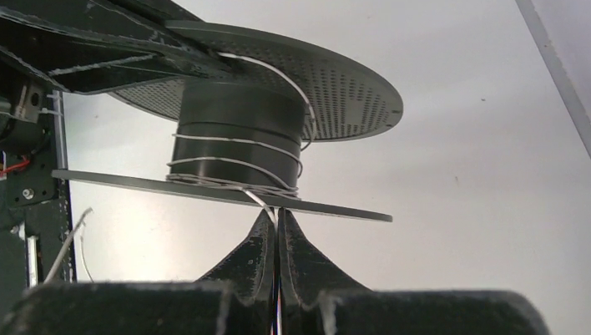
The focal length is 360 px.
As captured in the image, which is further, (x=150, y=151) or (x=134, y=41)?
(x=150, y=151)

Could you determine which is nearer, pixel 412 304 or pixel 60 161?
pixel 412 304

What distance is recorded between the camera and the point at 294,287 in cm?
7.2

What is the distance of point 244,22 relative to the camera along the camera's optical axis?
1.835 feet

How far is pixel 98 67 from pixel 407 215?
0.407 m

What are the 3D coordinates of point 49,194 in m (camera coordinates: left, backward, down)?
(0.345, -0.485, 0.037)

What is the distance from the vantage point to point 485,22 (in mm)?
547

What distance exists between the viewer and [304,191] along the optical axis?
0.486 m

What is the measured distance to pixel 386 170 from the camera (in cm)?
49.1

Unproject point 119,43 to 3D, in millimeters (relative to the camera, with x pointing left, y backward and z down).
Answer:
(65, -131, -46)

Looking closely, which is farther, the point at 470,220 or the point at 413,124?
the point at 413,124

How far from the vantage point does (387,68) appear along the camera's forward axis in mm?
531

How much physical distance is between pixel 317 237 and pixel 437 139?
212mm

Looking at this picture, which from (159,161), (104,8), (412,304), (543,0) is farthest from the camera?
(543,0)

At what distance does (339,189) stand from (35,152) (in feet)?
1.426

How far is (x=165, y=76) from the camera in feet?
0.556

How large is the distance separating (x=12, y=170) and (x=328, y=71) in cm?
53.3

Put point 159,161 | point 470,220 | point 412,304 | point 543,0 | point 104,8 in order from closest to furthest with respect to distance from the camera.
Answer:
1. point 412,304
2. point 104,8
3. point 470,220
4. point 159,161
5. point 543,0

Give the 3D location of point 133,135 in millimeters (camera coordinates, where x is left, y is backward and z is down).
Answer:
(237, -515, -46)

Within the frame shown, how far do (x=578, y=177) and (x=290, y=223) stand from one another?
51.7cm

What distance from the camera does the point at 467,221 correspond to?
18.49 inches

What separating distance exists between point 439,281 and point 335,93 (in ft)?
1.154

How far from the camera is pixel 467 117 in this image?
0.508 m
